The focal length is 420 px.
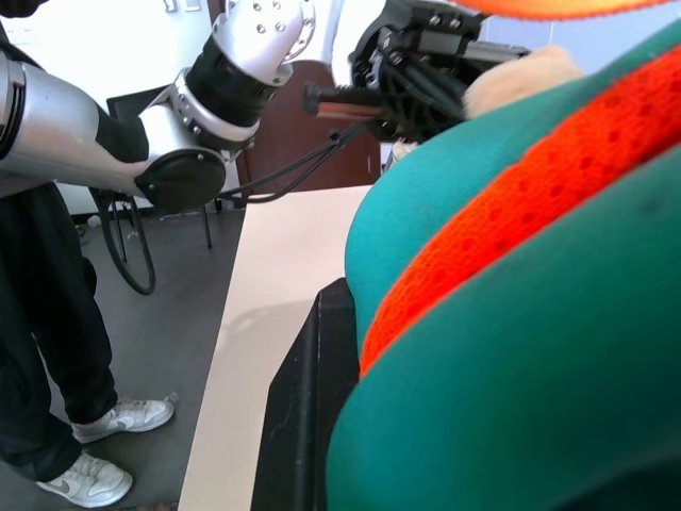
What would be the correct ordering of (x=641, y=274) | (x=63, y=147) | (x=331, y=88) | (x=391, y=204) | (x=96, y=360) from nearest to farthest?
(x=641, y=274) → (x=391, y=204) → (x=331, y=88) → (x=63, y=147) → (x=96, y=360)

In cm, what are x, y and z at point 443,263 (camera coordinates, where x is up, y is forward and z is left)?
(-0.1, 5.9, -1.5)

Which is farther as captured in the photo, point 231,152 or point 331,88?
point 231,152

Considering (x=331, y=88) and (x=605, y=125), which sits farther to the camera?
(x=331, y=88)

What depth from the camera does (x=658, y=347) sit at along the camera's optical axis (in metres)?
0.05

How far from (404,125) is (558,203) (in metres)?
0.13

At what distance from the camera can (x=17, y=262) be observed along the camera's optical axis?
2.667 feet

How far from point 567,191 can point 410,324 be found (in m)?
0.03

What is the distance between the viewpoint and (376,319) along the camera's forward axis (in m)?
0.07

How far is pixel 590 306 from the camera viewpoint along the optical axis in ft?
0.15

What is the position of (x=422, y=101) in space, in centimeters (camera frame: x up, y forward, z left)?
(5.9, 16.1, -3.4)

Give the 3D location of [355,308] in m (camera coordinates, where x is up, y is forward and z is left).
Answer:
(-0.009, 0.075, -0.004)

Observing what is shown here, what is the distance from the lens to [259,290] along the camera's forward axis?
48.0 centimetres

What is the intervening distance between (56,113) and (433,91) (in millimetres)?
230

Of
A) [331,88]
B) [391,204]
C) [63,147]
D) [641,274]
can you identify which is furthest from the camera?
[63,147]

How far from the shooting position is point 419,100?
0.16m

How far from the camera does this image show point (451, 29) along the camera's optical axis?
17.1 centimetres

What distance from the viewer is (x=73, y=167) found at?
0.27 m

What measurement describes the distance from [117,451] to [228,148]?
38.66 inches

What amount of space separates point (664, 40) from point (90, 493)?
115.0 cm

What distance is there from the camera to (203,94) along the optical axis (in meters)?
0.29

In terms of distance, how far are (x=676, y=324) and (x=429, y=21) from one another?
158 millimetres

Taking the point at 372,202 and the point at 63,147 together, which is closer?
the point at 372,202
